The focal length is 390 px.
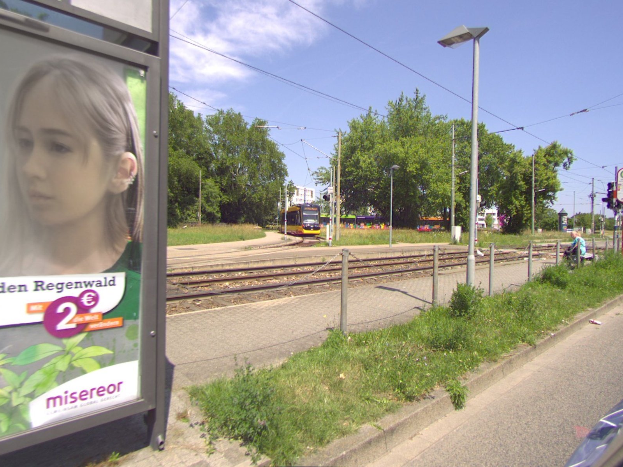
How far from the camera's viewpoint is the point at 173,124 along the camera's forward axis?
216cm

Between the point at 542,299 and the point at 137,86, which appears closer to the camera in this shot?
the point at 137,86

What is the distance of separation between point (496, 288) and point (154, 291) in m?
6.91

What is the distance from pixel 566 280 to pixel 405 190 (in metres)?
47.0

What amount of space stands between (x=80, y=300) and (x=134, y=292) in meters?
0.92

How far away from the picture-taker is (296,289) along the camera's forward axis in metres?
9.02

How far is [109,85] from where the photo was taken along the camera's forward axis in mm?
1941

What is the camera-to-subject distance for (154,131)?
2.04m

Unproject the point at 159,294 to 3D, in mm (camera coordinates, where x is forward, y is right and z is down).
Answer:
(7718, -3052, 1187)

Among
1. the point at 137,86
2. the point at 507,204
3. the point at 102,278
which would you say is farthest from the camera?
the point at 507,204

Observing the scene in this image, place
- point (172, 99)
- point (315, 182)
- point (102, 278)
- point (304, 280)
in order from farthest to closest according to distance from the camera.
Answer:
point (315, 182), point (304, 280), point (102, 278), point (172, 99)

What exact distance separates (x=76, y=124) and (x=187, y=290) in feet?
22.3

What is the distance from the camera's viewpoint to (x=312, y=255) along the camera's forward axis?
14.7 metres

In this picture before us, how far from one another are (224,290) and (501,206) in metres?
55.8

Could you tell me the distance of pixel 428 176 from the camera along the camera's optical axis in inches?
2050

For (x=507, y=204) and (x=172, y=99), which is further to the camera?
(x=507, y=204)

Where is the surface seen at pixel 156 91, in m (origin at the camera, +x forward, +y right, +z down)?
(2.05, -0.83, -0.74)

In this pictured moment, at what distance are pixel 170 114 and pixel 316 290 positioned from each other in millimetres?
7136

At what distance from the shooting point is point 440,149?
62472 millimetres

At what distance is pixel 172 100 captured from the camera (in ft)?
7.19

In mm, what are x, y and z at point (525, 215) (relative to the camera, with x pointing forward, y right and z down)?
(56869, 31038, -2539)

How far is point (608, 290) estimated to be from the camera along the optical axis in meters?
8.38
